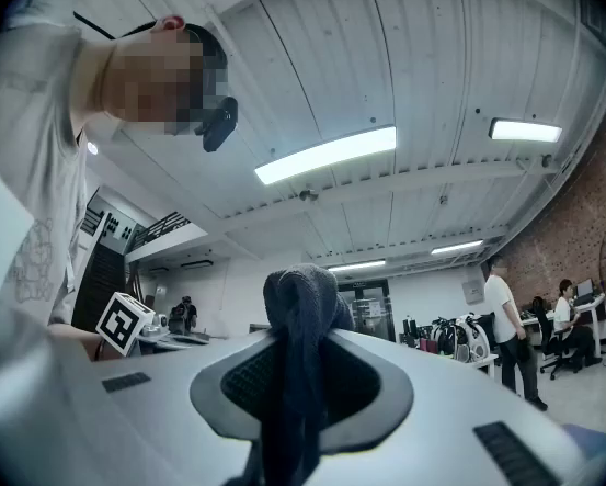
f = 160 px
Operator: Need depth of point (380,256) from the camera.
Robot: 355.7 centimetres.
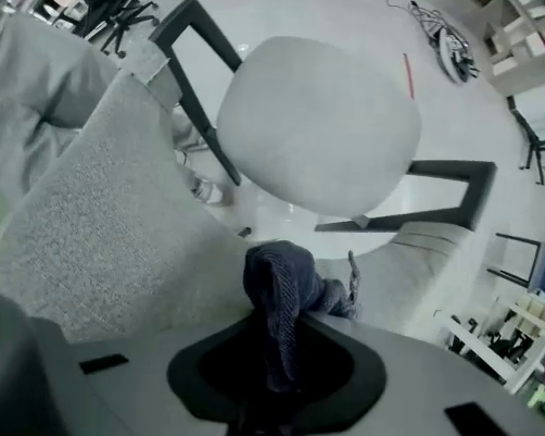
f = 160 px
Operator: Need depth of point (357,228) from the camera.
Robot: 39.7 centimetres.
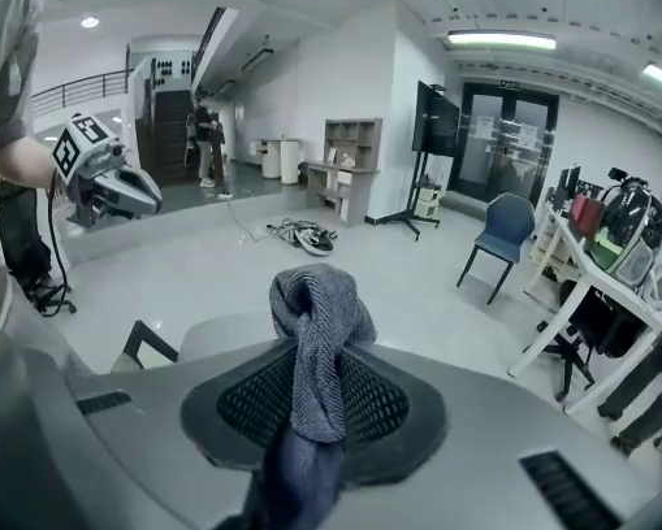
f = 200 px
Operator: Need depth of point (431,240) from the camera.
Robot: 231.9 centimetres.
